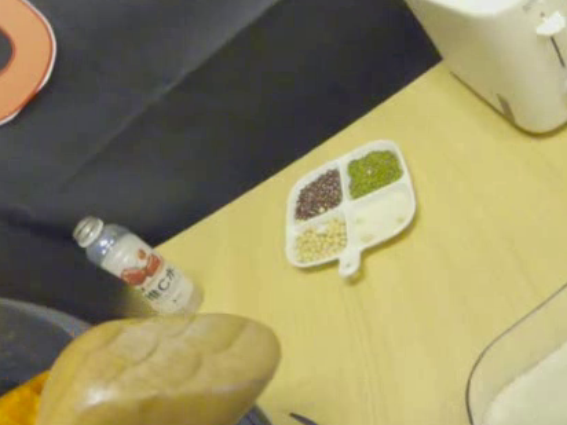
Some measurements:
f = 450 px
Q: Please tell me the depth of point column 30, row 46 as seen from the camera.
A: Looks like 0.561 m.
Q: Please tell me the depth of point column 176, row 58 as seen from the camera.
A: Looks like 0.635 m.
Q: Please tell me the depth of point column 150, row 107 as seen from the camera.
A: Looks like 0.663 m.
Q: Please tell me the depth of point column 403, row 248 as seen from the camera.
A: Looks like 0.449 m.
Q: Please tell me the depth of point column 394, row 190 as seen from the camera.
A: Looks like 0.496 m.
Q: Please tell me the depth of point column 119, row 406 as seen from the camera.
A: Looks like 0.061 m.
